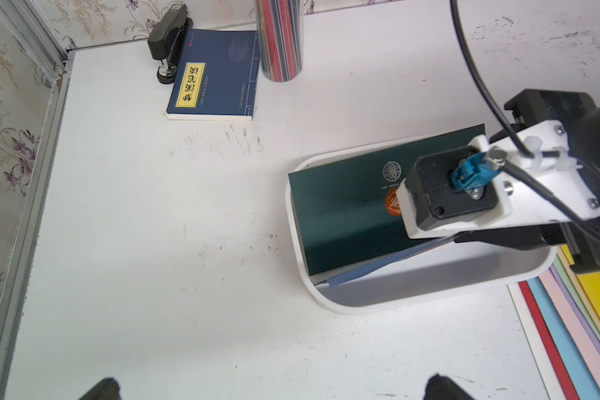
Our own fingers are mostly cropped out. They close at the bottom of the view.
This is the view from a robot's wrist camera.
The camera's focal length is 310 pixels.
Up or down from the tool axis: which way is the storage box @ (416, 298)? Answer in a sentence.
Go down.
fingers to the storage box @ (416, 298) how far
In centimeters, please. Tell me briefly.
Close to 24.7 cm.
